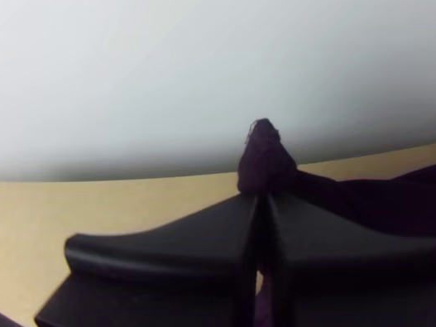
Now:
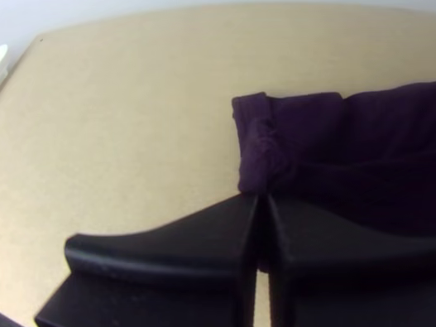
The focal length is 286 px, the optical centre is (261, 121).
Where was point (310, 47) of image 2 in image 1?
hidden
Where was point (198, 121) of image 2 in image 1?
out of view
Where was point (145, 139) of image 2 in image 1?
out of view
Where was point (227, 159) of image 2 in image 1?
out of view
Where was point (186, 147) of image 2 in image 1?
out of view
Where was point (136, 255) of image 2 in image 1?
on the gripper
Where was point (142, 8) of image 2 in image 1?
[108, 147]
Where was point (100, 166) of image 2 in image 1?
out of view
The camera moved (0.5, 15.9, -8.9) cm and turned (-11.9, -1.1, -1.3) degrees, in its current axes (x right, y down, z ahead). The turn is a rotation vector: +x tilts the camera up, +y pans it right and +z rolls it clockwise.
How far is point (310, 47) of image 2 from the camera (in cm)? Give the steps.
Same point in image 1: hidden, so can't triangulate
Depth by eye: about 29.7 cm
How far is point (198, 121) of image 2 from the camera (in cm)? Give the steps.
Same point in image 1: out of view, so can't triangulate
Depth by eye: about 21.6 cm
